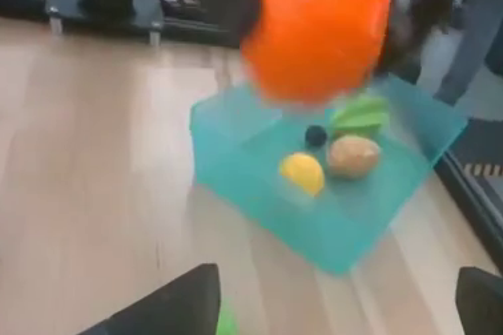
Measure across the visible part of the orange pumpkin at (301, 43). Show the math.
Physical size ≈ 4.1 cm
Edge pixels: (242, 43), (382, 43)
Apparent size = 382 - 242 = 140 px
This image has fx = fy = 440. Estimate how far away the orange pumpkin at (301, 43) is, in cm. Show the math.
Distance from the camera = focal length × physical size / apparent size = 440 × 4.1 / 140 = 12.9 cm
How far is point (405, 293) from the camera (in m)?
0.379
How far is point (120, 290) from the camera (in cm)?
30.3
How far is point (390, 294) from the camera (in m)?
0.373
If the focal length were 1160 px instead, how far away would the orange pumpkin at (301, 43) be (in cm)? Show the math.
Distance from the camera = focal length × physical size / apparent size = 1160 × 4.1 / 140 = 34.0 cm
